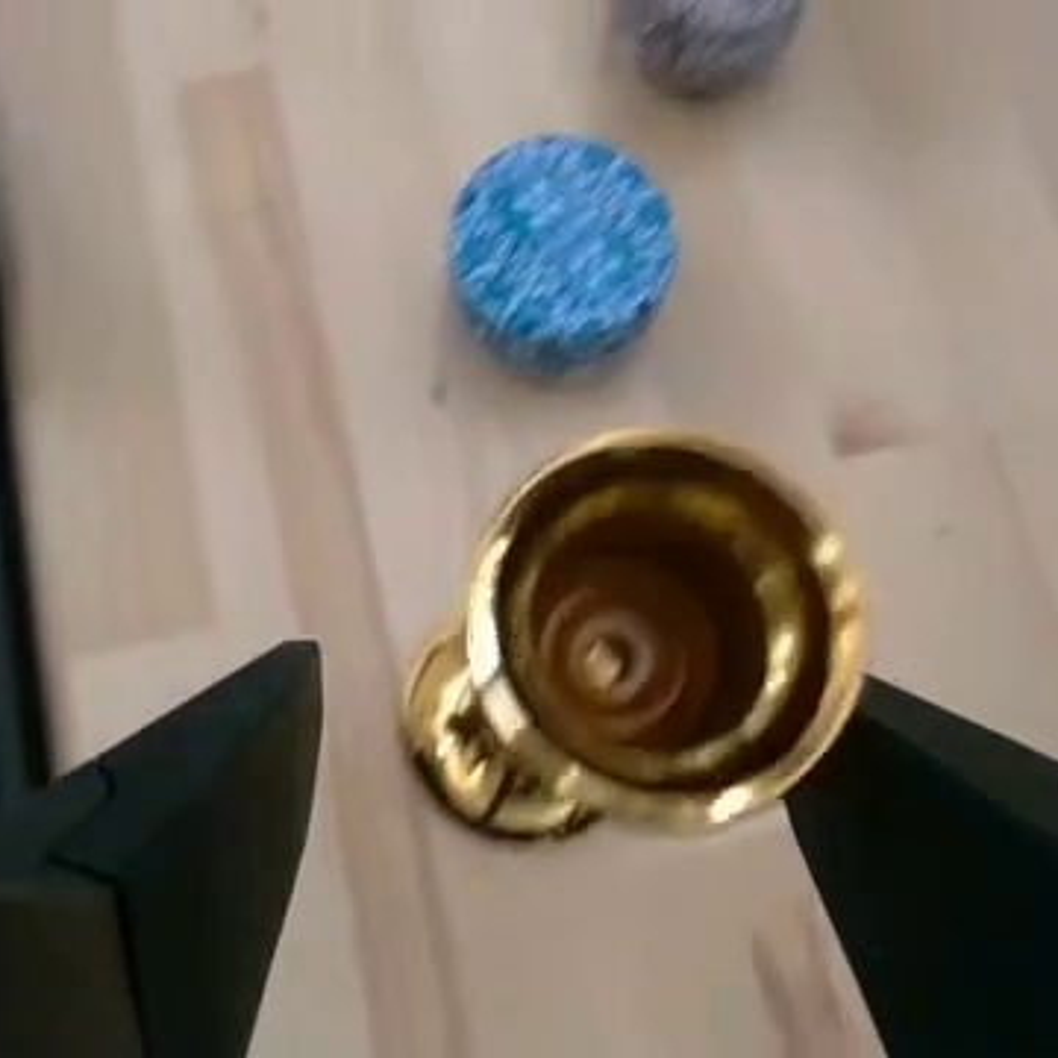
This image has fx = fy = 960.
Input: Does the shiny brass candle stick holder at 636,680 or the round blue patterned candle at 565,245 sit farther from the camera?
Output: round blue patterned candle
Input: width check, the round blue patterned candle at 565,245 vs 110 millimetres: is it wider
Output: Nope.
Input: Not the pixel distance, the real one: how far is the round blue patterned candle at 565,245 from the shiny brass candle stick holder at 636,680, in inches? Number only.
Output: 7.2
